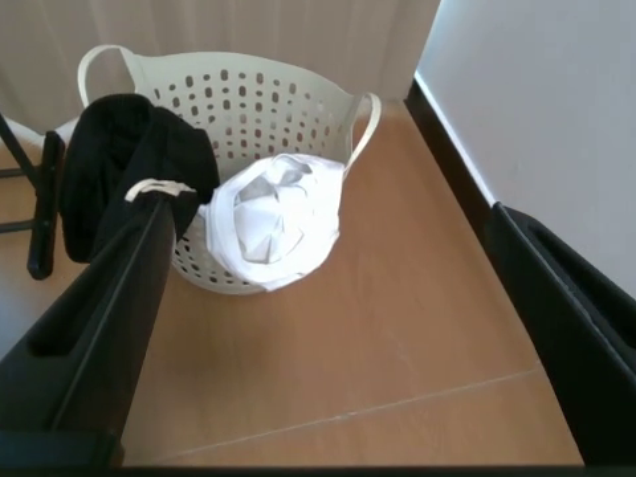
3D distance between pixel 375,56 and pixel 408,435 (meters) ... 0.884
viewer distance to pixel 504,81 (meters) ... 0.892
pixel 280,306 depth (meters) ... 0.883
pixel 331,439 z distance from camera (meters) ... 0.749
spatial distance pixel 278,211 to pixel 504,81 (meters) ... 0.601
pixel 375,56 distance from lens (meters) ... 1.109
